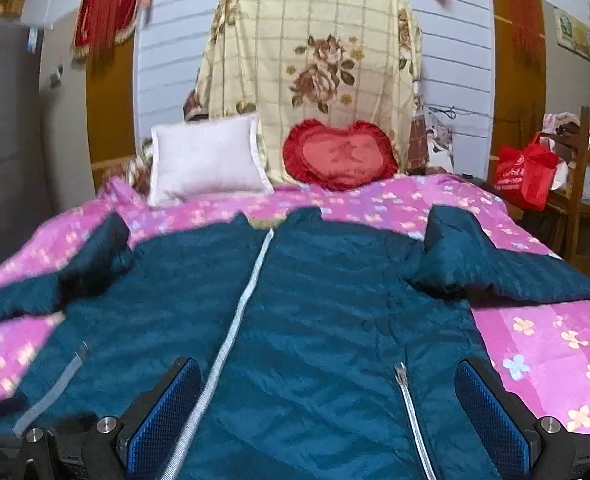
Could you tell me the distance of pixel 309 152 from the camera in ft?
3.872

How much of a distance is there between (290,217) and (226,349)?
0.346 m

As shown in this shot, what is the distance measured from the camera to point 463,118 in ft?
3.888

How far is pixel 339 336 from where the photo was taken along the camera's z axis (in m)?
0.302

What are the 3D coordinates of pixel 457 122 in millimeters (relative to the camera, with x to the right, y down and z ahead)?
(743, -578, 1198)

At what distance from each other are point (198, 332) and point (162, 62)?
4.705 ft

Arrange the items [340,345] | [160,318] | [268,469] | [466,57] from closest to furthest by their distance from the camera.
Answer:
[268,469]
[340,345]
[160,318]
[466,57]

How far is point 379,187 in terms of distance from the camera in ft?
3.436

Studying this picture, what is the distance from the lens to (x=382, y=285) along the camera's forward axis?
16.19 inches

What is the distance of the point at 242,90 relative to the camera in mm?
1111

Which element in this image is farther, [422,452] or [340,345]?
[340,345]

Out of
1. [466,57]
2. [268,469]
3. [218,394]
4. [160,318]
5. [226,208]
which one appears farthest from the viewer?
[466,57]

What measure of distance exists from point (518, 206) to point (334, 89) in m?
0.914

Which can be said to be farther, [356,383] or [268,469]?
[356,383]

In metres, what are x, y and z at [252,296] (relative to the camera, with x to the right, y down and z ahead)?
(-0.056, 0.074, 0.392)

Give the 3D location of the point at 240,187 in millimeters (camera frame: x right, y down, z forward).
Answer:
(-183, -178, 994)

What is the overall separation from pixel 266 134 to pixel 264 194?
1.143 ft

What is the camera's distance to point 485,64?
1.062 meters

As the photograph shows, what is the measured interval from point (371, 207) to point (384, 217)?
87 mm

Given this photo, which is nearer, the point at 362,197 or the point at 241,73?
the point at 362,197

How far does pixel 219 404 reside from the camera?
222 mm

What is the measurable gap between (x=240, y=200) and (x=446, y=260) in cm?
68.0

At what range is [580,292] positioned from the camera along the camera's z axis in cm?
34.6
